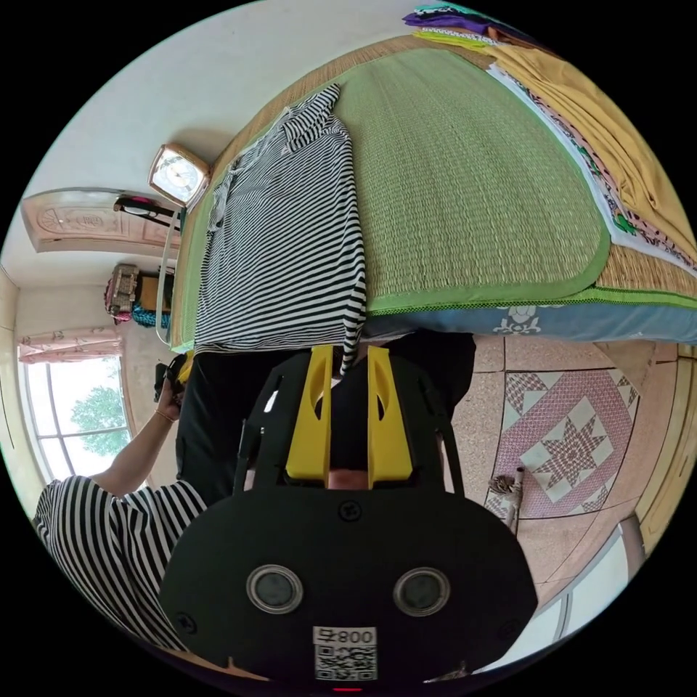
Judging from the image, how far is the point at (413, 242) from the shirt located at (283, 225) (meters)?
0.233 meters

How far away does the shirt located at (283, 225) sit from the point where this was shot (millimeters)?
292 millimeters

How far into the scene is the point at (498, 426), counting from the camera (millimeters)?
577 millimeters

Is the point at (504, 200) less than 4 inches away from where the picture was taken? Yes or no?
No

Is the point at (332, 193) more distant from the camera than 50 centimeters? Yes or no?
No

